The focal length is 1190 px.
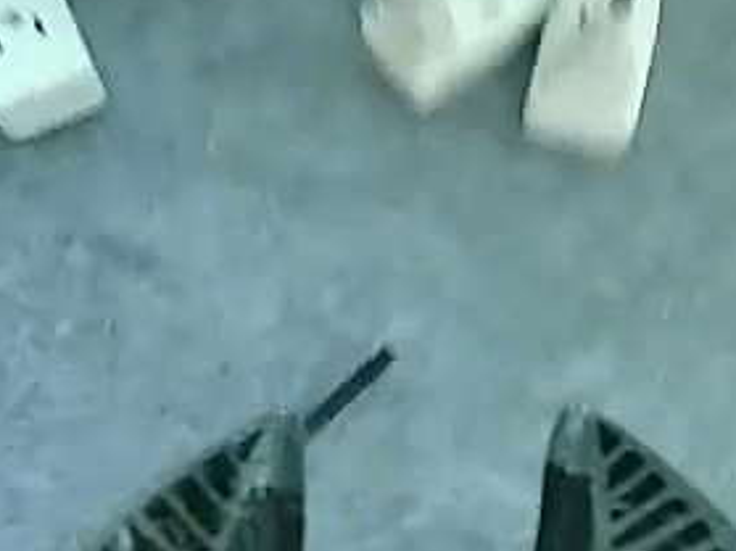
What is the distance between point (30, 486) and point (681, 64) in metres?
0.209

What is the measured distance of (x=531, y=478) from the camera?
0.999ft

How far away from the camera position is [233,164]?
33.0cm

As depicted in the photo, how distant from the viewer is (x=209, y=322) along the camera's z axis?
0.319 metres

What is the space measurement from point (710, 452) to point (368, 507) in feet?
0.291

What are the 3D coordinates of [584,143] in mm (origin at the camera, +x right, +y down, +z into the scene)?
(59, -36, 324)

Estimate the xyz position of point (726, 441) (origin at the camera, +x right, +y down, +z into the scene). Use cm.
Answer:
(9.2, 4.2, 30.4)

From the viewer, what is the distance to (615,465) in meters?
0.120

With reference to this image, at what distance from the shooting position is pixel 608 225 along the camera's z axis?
0.320 meters

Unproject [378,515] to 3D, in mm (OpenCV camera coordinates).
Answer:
(3, 61, 305)

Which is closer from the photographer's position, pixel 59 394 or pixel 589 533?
pixel 589 533

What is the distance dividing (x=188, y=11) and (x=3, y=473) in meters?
0.137

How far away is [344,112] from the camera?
0.333m

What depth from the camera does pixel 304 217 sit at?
0.325 meters

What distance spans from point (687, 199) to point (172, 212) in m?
0.140

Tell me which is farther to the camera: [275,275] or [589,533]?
[275,275]

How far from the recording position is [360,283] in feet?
1.048

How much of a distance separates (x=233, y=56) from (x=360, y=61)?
3.6 centimetres

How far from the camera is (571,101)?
1.026 ft

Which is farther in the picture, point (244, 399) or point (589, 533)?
point (244, 399)

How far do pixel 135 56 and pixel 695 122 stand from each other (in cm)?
15.8
